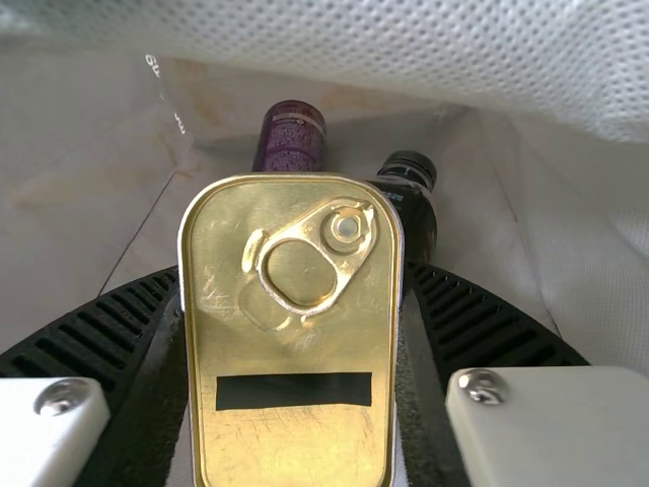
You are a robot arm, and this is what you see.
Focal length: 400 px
To be placed on the tin located at (x=291, y=258), does the purple cylinder have to go down or up in the frame? Answer in JSON.
=> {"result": "down"}
Relative to the photo, should the purple cylinder be pushed down or up so it arrives at the black strip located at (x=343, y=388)? Answer in JSON.
=> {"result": "down"}
does moving the purple cylinder to the black strip mean bringing it closer to the camera or farther from the camera? Answer in JSON.
=> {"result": "closer"}
